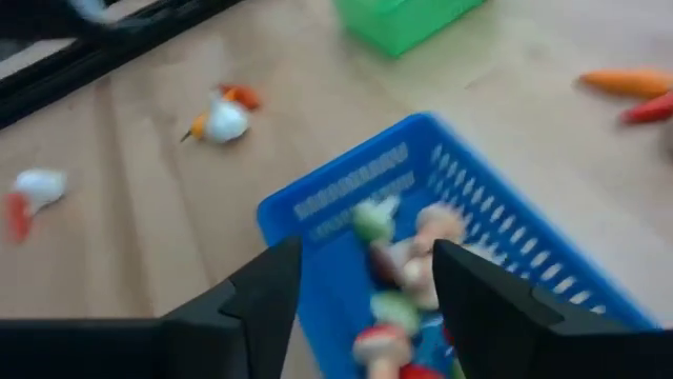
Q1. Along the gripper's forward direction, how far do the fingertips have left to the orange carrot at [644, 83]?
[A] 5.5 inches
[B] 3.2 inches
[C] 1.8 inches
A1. A

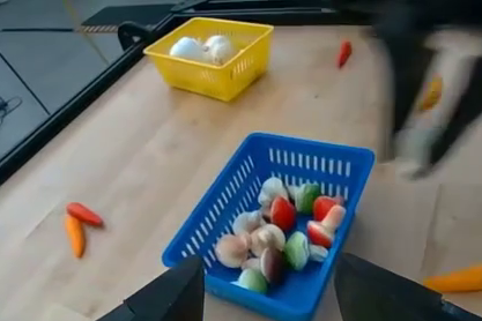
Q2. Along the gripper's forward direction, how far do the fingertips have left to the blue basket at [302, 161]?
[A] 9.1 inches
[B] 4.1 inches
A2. A

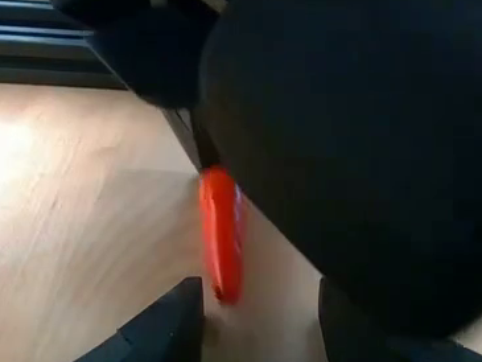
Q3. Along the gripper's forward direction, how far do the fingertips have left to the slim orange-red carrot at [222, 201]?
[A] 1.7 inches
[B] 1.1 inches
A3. B

